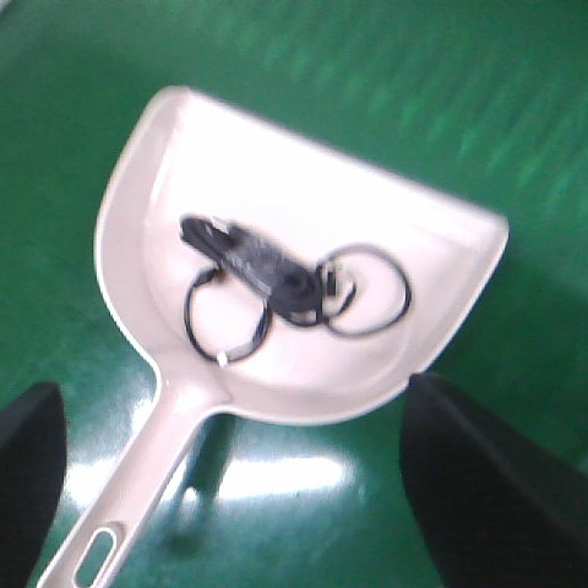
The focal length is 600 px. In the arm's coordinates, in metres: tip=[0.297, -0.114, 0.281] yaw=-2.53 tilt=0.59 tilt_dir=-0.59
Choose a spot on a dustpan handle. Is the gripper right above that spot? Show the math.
Dustpan handle: pixel (146, 479)
Spot straight below the gripper: (323, 386)
Gap right in the image ~ -0.086 m
Gap up in the image ~ -0.046 m
Image right, in the arm's axes = (cos(yaw), sin(yaw)) = (cos(-2.53), sin(-2.53)) = (-0.819, -0.574)
Image up, in the arm's axes = (-sin(yaw), cos(yaw)) = (0.574, -0.819)
Move = gap right * image right + gap up * image up = -0.086 * (-0.819, -0.574) + (-0.046) * (0.574, -0.819) = (0.044, 0.087) m
Goal = tip + move = (0.297, -0.114) + (0.044, 0.087) = (0.341, -0.027) m
Distance to move = sqrt(0.044**2 + 0.087**2) = 0.097 m
Lined up (within 0.02 m)? 0.097 >= 0.02, so no
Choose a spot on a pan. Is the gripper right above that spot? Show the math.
Pan: pixel (262, 197)
Spot straight below the gripper: (323, 386)
Gap right in the image ~ -0.037 m
Gap up in the image ~ 0.123 m
Image right, in the arm's axes = (cos(yaw), sin(yaw)) = (cos(-2.53), sin(-2.53)) = (-0.819, -0.574)
Image up, in the arm's axes = (-sin(yaw), cos(yaw)) = (0.574, -0.819)
Move = gap right * image right + gap up * image up = -0.037 * (-0.819, -0.574) + 0.123 * (0.574, -0.819) = (0.101, -0.079) m
Goal = tip + move = (0.297, -0.114) + (0.101, -0.079) = (0.398, -0.193) m
Distance to move = sqrt(0.101**2 + (-0.079)**2) = 0.128 m
Lined up (within 0.02 m)? 0.128 >= 0.02, so no
